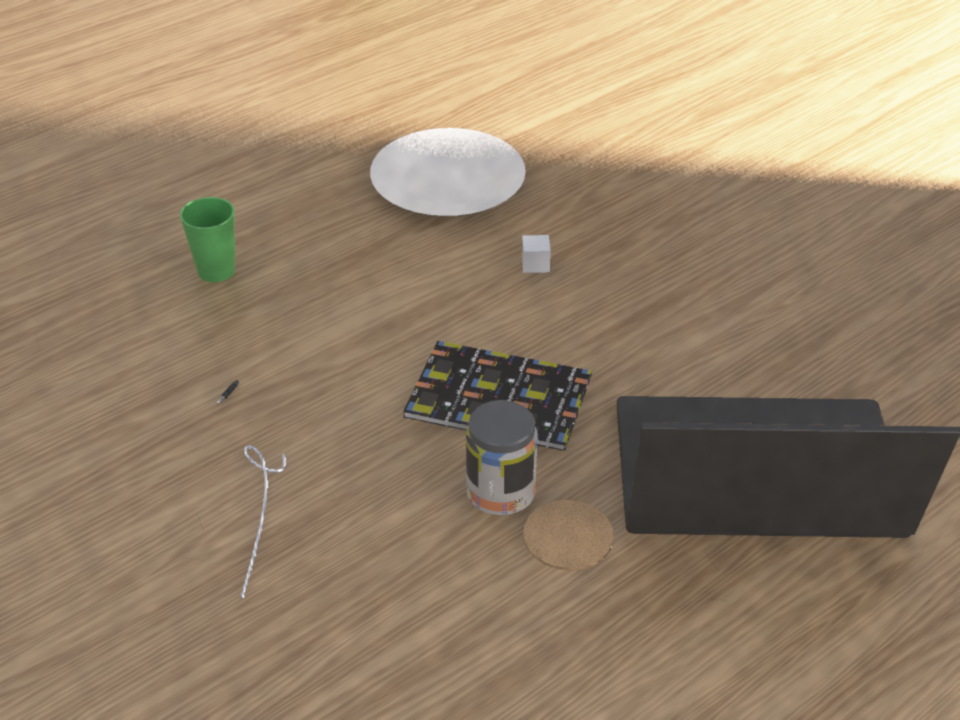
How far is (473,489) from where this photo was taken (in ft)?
5.18

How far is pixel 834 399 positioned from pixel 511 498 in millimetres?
432

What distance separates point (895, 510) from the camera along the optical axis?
4.990 ft

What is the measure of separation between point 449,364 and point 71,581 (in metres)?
0.52

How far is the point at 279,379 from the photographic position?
1.76m

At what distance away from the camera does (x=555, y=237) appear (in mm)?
1980

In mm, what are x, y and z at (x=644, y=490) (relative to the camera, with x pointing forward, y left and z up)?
(1499, -173, -137)

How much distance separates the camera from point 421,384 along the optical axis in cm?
173.9

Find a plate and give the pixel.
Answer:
(447, 171)

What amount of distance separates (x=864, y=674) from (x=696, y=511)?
239 mm

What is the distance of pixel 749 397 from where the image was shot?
1.74 metres

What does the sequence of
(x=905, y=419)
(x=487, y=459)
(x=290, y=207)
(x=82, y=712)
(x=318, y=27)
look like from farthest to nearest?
(x=318, y=27), (x=290, y=207), (x=905, y=419), (x=487, y=459), (x=82, y=712)

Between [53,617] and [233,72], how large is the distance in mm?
1111

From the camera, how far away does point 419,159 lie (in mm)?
2118

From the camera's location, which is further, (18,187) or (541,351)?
(18,187)

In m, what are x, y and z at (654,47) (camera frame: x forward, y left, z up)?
(2.377, -0.291, 0.522)

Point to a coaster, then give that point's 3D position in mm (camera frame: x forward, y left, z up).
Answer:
(568, 535), at (1564, -97, -193)

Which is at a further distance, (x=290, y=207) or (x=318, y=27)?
(x=318, y=27)

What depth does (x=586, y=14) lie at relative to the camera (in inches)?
96.96
